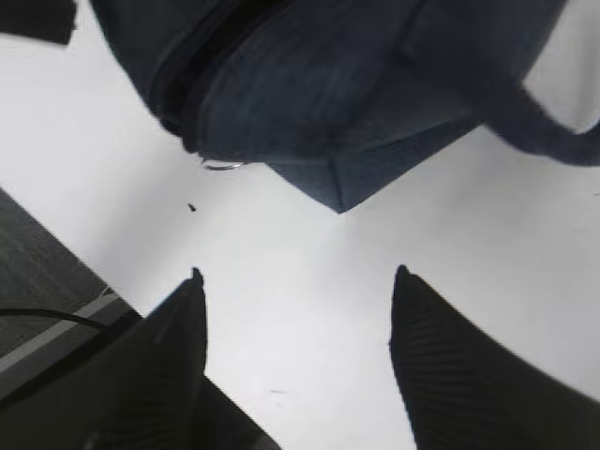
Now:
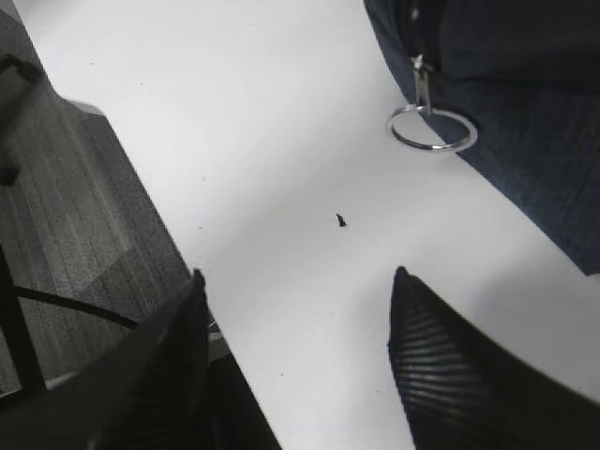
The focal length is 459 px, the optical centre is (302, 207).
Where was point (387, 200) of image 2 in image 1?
[222, 189]
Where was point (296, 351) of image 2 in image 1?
hidden
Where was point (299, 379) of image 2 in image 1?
hidden
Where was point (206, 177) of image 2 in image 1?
[77, 192]
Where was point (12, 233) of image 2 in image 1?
out of view
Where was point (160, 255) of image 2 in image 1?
[28, 232]
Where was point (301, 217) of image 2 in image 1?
[163, 212]
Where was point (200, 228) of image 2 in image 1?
[84, 234]
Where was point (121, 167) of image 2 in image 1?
out of view
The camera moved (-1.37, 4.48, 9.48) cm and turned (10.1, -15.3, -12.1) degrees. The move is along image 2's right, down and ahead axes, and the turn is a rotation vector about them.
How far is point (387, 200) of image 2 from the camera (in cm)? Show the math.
Match in image 1: (222, 189)
Lens distortion: small
With the camera's turn undone = (222, 189) rotated by (-10.1, 15.3, 12.1) degrees = (342, 267)
Parallax in y = 267 − 200 = 67 px
Pixels from centre = 267 − 207 = 60 px
Depth = (focal length × move down − pixels from centre × move ahead) ÷ parallax = (459 × 4.48 − 60 × 9.48) ÷ 67 = (2056.32 − 568.8) ÷ 67 = 1487.52 ÷ 67 = 22.2 cm
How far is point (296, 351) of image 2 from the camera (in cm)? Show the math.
Match in image 1: hidden, so can't triangulate
Estimated depth ≈ 21.2 cm
